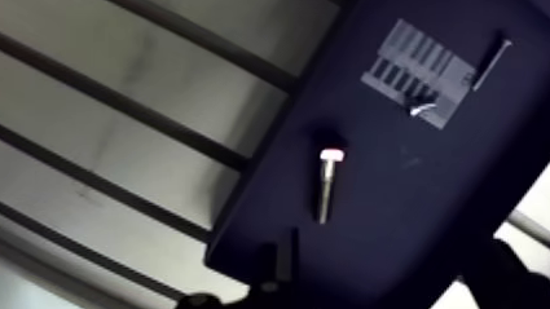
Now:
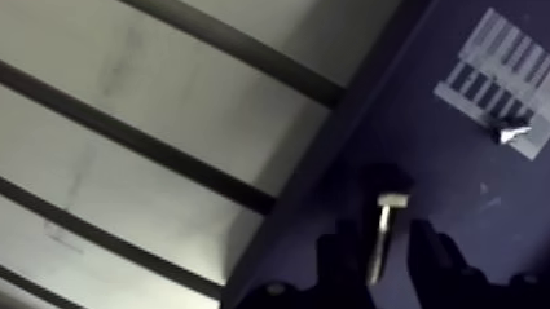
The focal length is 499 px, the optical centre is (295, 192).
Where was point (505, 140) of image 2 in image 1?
[415, 113]
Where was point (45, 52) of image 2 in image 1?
[83, 51]
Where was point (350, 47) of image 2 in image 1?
[300, 48]
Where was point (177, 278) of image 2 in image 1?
[175, 225]
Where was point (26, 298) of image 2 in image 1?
[51, 247]
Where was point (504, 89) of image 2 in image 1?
[414, 77]
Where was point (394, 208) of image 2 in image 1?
[335, 162]
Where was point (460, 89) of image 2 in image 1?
[380, 77]
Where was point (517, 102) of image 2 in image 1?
[425, 86]
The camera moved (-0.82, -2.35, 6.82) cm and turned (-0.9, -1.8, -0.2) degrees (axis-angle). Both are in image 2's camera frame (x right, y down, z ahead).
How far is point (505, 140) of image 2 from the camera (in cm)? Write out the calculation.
Match in image 1: (415, 113)
Lens distortion: too large to triangulate
Depth ≈ 16.4 cm
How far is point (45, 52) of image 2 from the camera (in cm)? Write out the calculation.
Match in image 1: (83, 51)
Lens distortion: too large to triangulate
Depth ≈ 15.9 cm
